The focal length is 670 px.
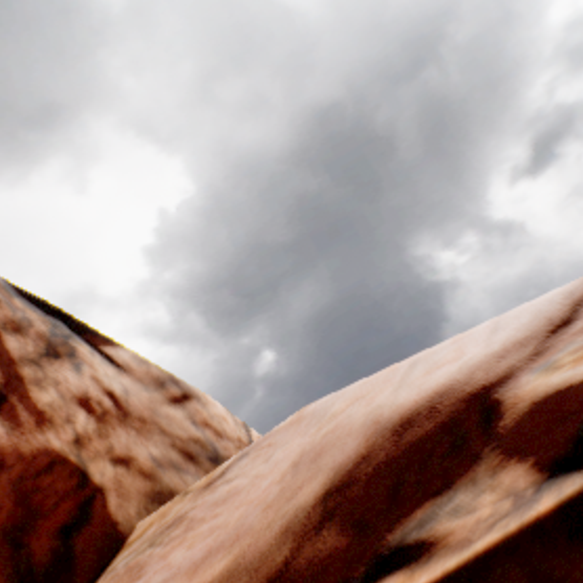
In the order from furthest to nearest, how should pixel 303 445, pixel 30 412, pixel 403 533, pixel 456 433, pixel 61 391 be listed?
1. pixel 61 391
2. pixel 30 412
3. pixel 303 445
4. pixel 456 433
5. pixel 403 533

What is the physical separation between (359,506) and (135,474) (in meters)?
4.04

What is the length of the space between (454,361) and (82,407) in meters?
4.53

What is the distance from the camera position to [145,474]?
24.6ft

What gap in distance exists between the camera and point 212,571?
488cm

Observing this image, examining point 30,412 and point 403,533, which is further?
point 30,412

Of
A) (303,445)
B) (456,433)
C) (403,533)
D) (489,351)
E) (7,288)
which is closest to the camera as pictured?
(403,533)

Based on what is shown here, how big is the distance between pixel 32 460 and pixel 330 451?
124 inches

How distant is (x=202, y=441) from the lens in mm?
9018

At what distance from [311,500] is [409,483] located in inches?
41.5

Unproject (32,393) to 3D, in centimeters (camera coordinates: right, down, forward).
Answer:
(-279, 109, 724)

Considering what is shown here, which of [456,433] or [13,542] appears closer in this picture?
[456,433]

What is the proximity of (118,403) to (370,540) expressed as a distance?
5.23 metres

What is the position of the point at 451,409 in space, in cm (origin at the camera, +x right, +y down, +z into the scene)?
(98, 73, 416)

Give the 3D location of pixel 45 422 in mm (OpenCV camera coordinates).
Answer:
(-2575, 1366, 7034)

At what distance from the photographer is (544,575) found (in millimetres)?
2590

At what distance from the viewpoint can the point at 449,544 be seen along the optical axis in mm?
2966

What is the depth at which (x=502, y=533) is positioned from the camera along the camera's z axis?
2746 mm

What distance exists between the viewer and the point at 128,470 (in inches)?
289

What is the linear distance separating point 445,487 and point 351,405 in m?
2.24

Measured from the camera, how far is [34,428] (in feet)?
22.5

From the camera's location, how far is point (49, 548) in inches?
245

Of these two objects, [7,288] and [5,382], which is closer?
[5,382]
